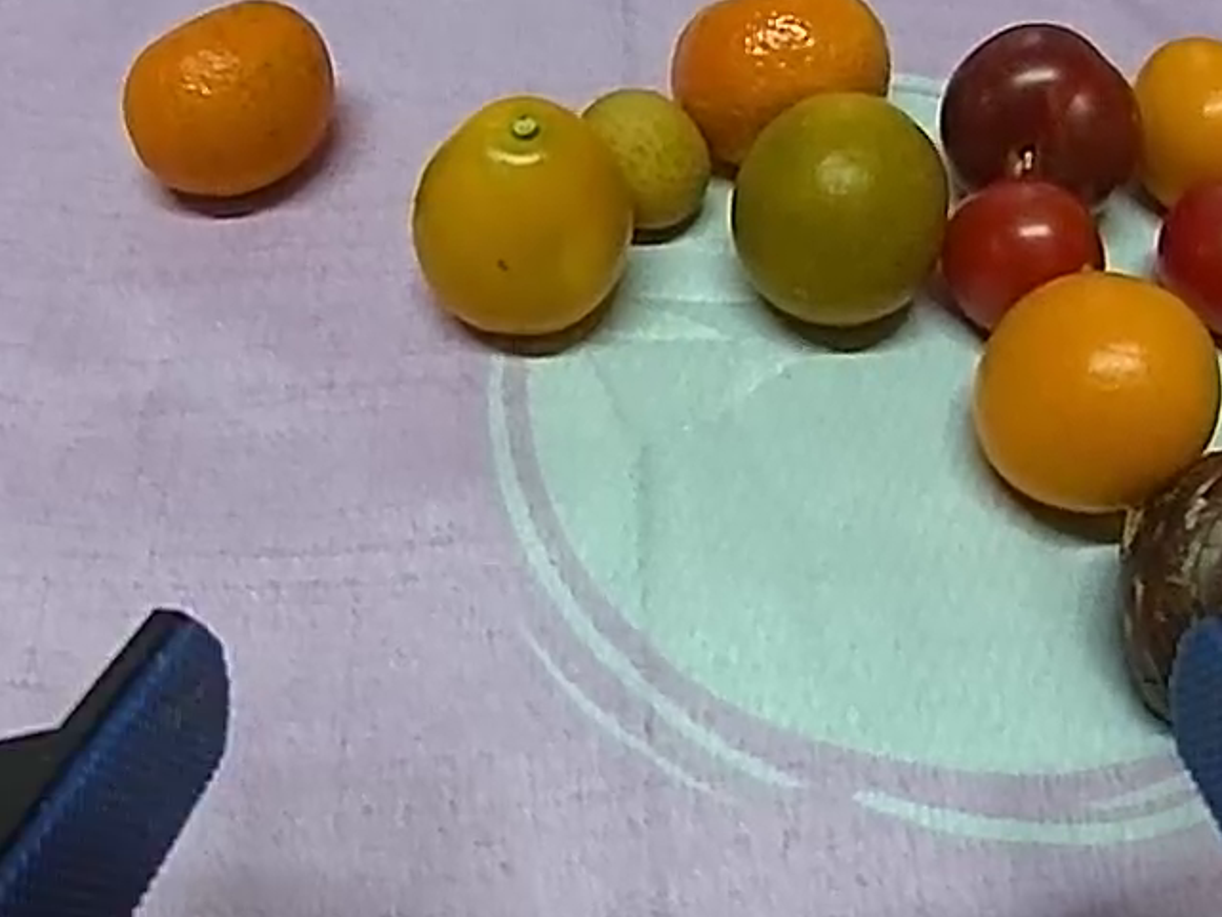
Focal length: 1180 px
Is the dark red plum located at (1039, 115)'s pixel x-coordinate greater than half the image width?

Yes.

If every pixel's y is replaced by the image height minus y, which side of the greenish citrus located at (835, 208) does the dark red plum located at (1039, 115) land on, right or left?

Right.

With the camera held level facing north, which way from centre lies the greenish citrus located at (835, 208), east or west?

East.

